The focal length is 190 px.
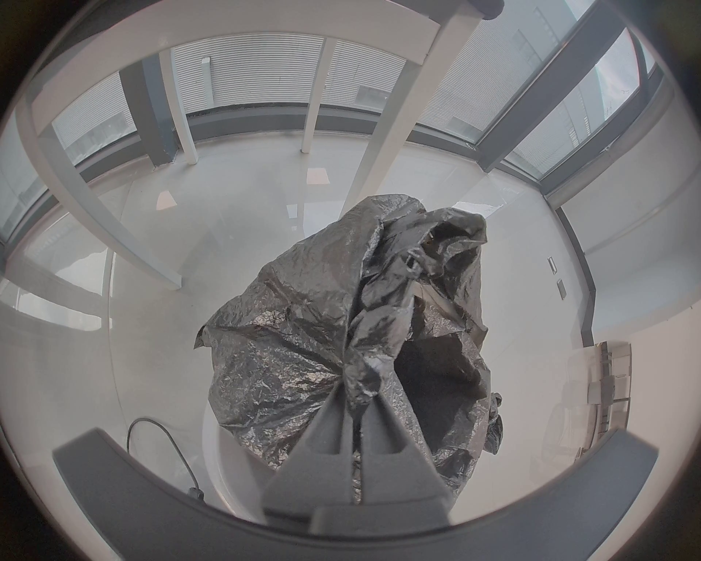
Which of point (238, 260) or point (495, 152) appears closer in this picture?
point (238, 260)

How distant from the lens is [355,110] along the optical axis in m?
0.56

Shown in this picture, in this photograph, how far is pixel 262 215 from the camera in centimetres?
39.4

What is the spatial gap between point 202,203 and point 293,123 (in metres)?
0.39

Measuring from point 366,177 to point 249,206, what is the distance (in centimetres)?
32.0

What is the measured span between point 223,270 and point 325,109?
634 millimetres

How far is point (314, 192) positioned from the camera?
453 millimetres

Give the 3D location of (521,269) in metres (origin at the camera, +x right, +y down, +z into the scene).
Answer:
(0.749, -0.054, 0.651)

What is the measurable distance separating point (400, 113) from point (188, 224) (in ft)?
1.50

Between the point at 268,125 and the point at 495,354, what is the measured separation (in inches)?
39.32

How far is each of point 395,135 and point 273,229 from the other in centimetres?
32.2

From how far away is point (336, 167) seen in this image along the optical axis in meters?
0.51

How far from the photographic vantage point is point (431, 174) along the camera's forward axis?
2.119 ft

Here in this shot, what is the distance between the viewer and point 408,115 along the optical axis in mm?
130

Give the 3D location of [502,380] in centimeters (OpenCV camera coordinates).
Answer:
(47.3, 30.5, 44.9)

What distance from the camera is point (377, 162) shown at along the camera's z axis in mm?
182

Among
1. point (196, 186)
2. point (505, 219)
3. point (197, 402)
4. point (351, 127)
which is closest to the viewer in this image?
point (197, 402)

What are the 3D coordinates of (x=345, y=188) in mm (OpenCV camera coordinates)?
(-14, -260, 491)

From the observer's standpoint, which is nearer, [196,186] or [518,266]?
[196,186]

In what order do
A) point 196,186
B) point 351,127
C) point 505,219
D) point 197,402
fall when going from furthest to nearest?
point 505,219 → point 351,127 → point 196,186 → point 197,402

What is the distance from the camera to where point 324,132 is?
551 millimetres

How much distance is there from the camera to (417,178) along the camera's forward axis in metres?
0.61

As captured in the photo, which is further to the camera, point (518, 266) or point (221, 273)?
point (518, 266)
